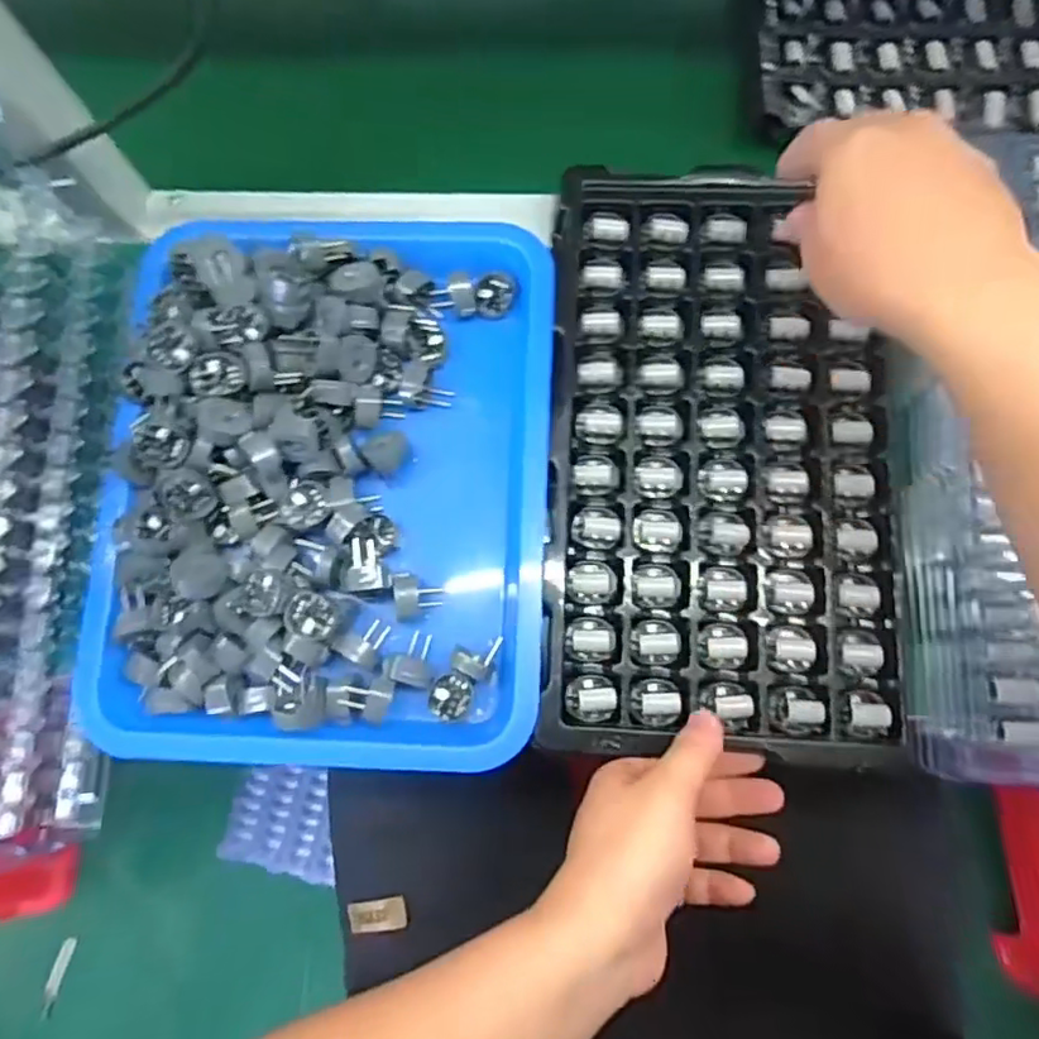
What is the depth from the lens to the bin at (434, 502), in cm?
44.5
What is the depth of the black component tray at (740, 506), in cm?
43.8
